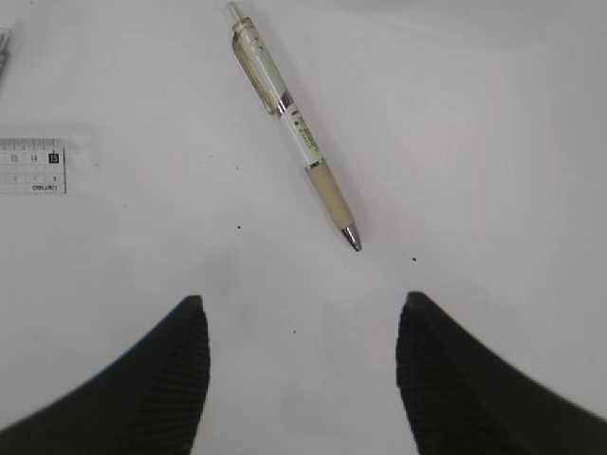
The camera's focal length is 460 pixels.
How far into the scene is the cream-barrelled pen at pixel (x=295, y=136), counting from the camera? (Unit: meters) About 0.248m
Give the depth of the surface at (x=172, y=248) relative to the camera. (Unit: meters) About 0.260m
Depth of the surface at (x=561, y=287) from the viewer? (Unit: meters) About 0.271m
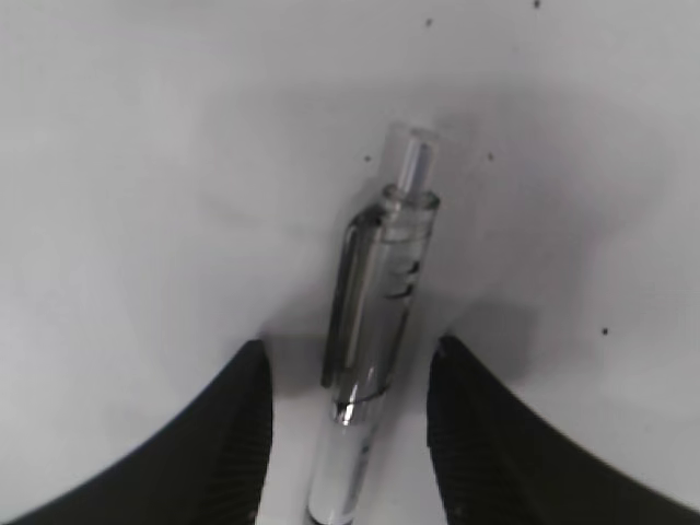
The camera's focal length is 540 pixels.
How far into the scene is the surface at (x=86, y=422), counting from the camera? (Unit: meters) About 0.132m
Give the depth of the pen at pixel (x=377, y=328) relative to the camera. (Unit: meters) About 0.105m
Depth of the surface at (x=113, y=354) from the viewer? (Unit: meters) About 0.123m
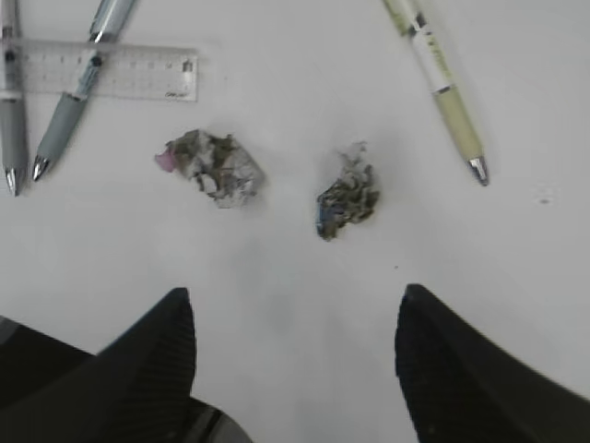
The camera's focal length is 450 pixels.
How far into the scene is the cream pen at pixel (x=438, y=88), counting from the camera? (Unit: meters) About 0.233m
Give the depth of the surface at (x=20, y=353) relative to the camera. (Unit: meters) About 0.272m
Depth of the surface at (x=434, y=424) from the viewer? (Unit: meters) About 0.095m
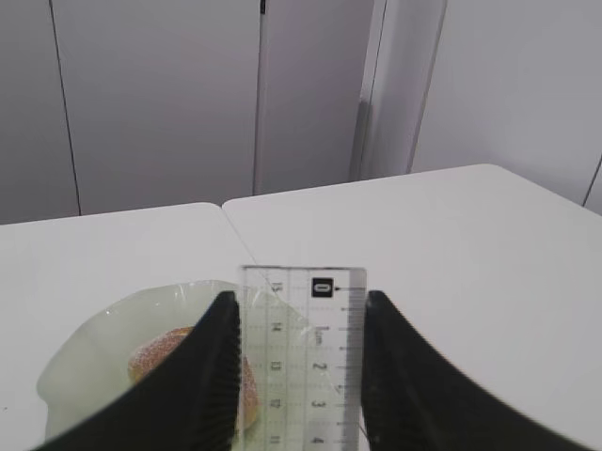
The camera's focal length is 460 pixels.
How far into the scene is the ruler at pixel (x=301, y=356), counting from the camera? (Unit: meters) About 0.112m
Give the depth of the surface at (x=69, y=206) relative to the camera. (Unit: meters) About 1.096m
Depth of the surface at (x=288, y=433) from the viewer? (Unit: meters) About 0.115m
